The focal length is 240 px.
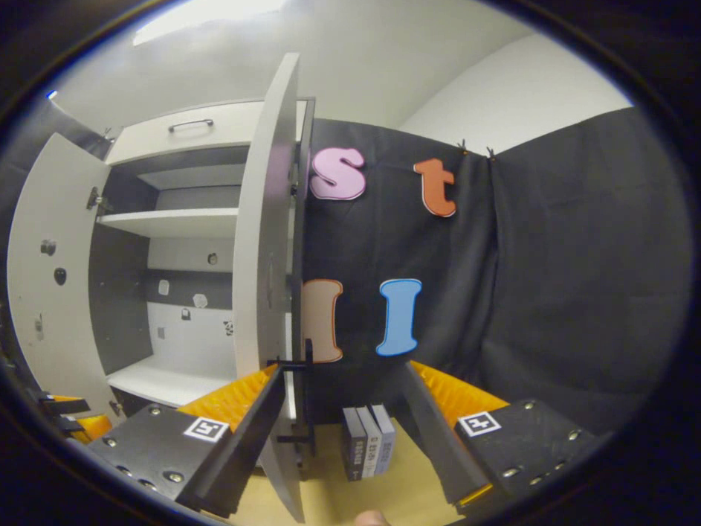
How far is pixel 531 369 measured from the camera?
1.678 ft

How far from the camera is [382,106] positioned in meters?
1.566

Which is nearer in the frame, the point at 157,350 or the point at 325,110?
the point at 157,350

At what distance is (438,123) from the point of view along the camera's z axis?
1.292 metres

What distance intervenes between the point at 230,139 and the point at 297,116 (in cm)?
14.5

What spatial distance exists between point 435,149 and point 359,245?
567mm

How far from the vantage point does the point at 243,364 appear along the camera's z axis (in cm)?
14.4

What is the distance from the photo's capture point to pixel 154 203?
0.536 meters

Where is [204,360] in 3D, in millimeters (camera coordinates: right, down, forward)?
(-452, 343, 582)

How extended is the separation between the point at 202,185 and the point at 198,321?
17.93 inches

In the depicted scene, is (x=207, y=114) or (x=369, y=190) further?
(x=369, y=190)

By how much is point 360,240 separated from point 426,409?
2.049ft

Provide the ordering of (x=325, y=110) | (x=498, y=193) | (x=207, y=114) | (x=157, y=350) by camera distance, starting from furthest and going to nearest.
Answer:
(x=325, y=110), (x=498, y=193), (x=157, y=350), (x=207, y=114)

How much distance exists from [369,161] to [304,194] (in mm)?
493

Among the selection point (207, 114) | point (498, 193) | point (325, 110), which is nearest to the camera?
point (207, 114)

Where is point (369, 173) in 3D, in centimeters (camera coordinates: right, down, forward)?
(6.6, -33.4, 73.6)

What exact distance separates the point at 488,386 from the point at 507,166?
0.917m

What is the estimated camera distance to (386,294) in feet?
2.253

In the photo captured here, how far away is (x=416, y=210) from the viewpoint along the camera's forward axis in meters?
0.726

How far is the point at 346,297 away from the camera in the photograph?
678mm

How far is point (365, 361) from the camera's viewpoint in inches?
26.72

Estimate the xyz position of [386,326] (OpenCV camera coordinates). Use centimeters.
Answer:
(11.1, 21.4, 68.6)

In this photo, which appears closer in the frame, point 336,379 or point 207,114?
point 207,114
